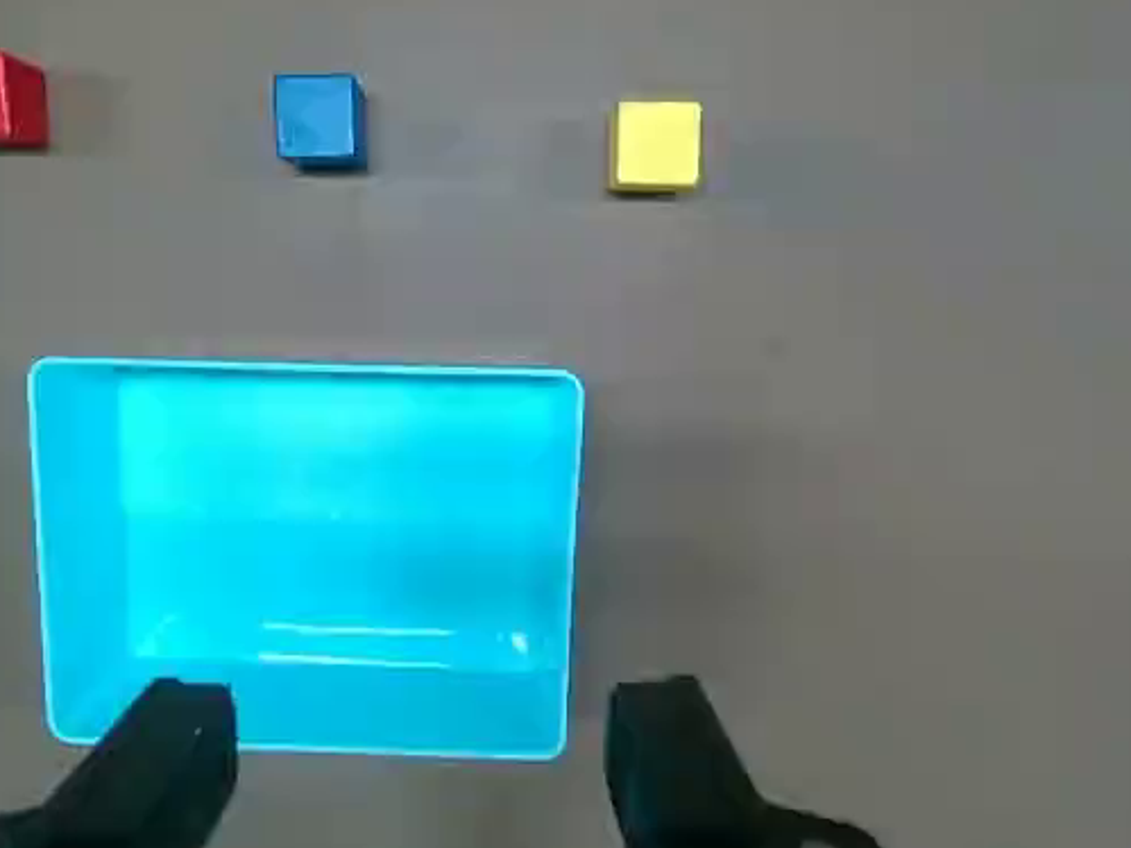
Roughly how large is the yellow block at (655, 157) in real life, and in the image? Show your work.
Real size ≈ 5.2 cm
Endpoints: (655, 103), (655, 191)
Size in pixels = 191 - 103 = 88 px
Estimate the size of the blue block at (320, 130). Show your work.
Real size ≈ 5.4 cm
Endpoints: (320, 75), (320, 168)
Size in pixels = 168 - 75 = 93 px
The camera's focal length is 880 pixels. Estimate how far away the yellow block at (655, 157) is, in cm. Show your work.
Distance from the camera = focal length × real size / size in pixels = 880 × 5.2 / 88 = 52.0 cm
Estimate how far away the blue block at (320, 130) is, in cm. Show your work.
Distance from the camera = focal length × real size / size in pixels = 880 × 5.4 / 93 = 51.1 cm
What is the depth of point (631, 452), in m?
0.607
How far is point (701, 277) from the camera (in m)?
0.587
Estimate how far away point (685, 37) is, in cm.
56.3
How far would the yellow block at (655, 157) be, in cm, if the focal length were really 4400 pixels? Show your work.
Distance from the camera = focal length × real size / size in pixels = 4400 × 5.2 / 88 = 260.0 cm
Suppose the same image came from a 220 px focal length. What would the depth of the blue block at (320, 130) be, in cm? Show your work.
Distance from the camera = focal length × real size / size in pixels = 220 × 5.4 / 93 = 12.8 cm
